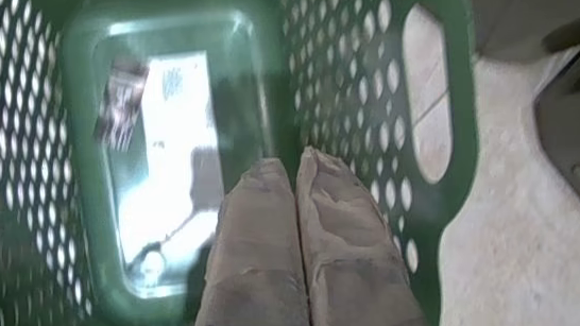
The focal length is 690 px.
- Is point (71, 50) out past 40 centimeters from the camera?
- yes
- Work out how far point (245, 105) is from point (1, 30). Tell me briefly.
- About 28.3 centimeters, straight-line.
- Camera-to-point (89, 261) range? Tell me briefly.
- About 66.4 centimeters from the camera.
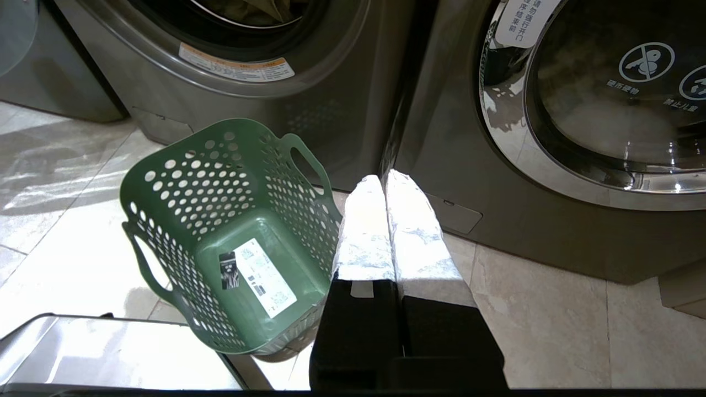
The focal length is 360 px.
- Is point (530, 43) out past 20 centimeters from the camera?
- yes
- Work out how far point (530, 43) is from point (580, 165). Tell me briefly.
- About 26.5 centimeters, straight-line.
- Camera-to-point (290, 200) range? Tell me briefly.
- About 78.5 centimeters from the camera.
